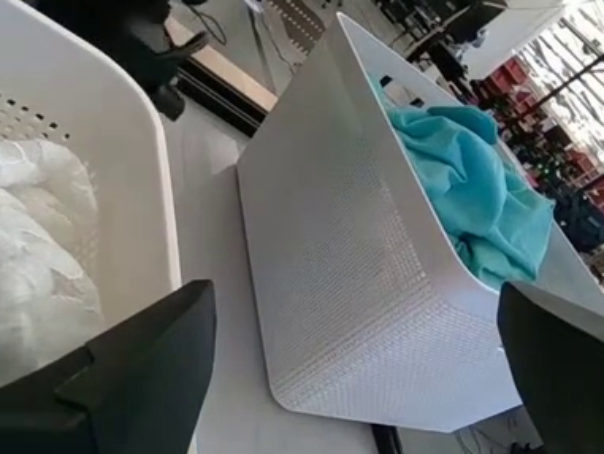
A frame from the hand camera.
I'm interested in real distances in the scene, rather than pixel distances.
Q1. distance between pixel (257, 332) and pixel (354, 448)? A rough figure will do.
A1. 6 inches.

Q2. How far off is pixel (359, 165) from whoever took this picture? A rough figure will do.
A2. 17 inches.

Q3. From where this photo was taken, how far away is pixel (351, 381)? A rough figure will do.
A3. 17 inches.

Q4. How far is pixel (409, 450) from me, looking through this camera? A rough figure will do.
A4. 22 inches.

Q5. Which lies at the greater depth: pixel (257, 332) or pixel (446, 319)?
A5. Pixel (257, 332).

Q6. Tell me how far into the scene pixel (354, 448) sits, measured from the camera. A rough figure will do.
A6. 19 inches.

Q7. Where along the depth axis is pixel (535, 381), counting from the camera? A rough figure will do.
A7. 4 inches.

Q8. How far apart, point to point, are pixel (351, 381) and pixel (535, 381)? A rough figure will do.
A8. 14 inches.

